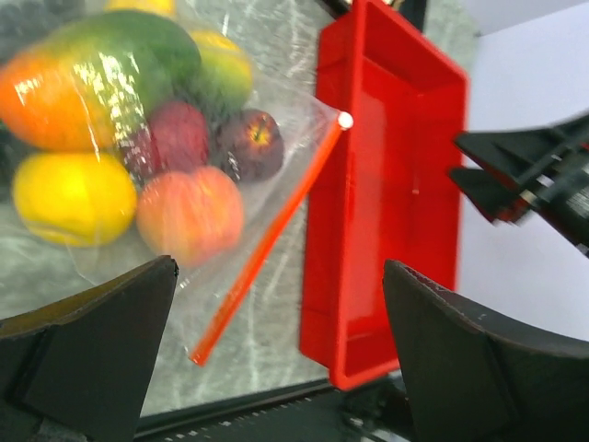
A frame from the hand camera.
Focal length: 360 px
How far away does the plum seen at 250,143 sit from the point where this was shot? Not visible? Then just say skip.
=> I'd say 284 mm.
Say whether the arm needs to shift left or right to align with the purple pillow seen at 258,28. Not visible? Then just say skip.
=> skip
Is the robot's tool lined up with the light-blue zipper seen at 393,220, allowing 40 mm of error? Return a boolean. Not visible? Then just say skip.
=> skip
